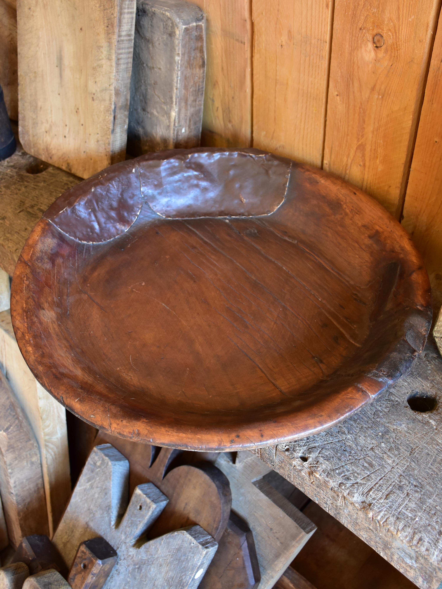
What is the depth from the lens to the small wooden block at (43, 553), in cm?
111.3
